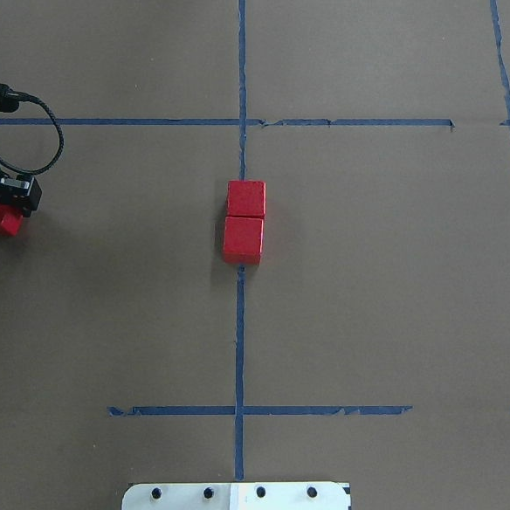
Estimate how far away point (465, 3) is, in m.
0.98
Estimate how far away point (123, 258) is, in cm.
82.3
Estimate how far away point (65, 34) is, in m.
0.95
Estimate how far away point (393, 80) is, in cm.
92.7
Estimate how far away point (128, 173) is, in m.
0.87
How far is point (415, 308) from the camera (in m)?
0.80
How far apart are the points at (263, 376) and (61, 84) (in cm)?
51.9
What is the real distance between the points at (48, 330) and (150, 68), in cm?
40.8
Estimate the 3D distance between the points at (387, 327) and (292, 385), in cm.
14.3
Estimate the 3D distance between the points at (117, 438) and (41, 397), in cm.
10.9
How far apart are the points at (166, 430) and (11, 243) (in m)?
0.32
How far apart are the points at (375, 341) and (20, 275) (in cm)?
47.8
